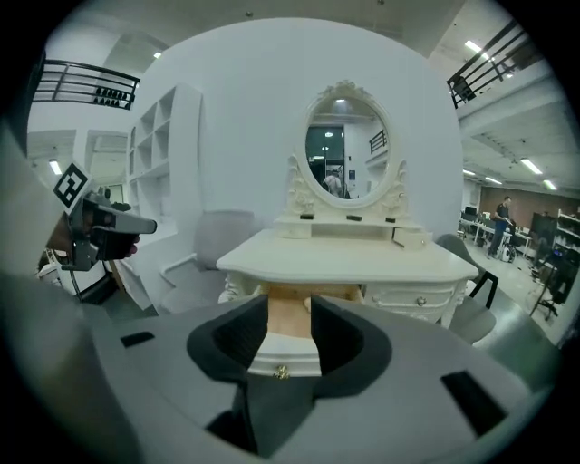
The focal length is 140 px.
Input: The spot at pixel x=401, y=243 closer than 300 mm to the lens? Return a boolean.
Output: false
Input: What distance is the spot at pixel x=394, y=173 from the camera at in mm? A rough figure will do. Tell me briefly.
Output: Maybe 571 mm.
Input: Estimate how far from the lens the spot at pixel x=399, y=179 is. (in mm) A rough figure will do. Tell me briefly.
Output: Close to 572 mm.
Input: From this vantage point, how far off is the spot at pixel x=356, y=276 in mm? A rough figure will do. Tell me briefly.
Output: Around 346 mm.
